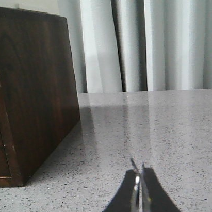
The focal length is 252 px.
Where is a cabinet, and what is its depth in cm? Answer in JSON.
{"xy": [24, 93], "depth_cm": 31.7}
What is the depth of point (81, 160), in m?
0.369
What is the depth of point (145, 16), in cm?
68.2
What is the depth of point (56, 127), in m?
0.412
